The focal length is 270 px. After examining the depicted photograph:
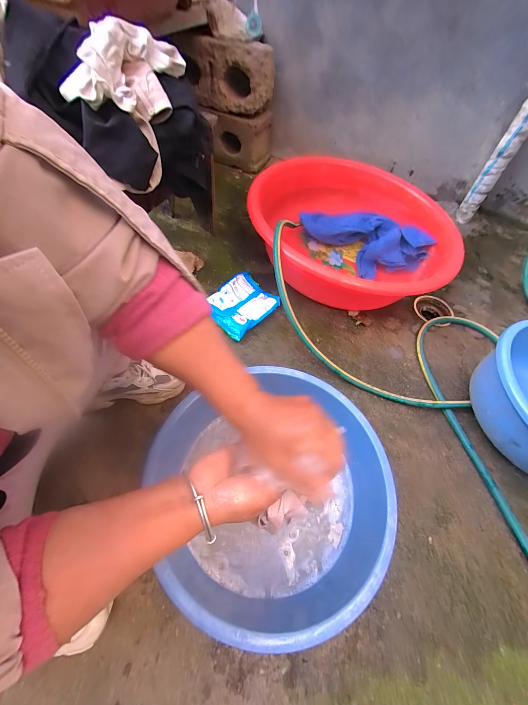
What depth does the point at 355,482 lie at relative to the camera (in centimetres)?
49.6

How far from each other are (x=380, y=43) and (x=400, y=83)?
12.0 cm

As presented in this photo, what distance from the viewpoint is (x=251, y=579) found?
0.423 m

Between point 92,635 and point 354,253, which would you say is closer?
point 92,635

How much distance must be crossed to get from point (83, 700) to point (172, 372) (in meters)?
0.483

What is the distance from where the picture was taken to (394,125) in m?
0.793

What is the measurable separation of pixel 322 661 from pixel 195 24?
123.0 cm

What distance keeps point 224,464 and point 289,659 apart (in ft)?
1.249

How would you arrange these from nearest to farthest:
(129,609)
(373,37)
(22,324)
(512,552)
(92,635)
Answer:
(22,324) < (92,635) < (129,609) < (512,552) < (373,37)

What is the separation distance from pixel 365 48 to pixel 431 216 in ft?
1.310

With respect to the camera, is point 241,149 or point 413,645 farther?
point 241,149

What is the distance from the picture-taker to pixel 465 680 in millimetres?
394

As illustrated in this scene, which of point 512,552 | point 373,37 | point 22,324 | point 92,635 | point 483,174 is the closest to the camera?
point 22,324

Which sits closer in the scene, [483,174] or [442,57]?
[442,57]

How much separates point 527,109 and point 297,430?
93.0 cm

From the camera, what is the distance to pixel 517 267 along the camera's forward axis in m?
0.848

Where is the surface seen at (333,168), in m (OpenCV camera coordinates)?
(0.206, -0.540, 0.813)

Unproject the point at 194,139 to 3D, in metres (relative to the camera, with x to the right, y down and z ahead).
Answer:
(-0.128, -0.388, 0.505)

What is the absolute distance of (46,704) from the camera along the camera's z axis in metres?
0.354

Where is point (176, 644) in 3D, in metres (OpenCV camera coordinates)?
(-0.128, 0.427, 0.399)

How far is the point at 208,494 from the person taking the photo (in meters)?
0.230

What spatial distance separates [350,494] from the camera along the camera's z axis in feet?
1.612

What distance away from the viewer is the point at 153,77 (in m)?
0.431
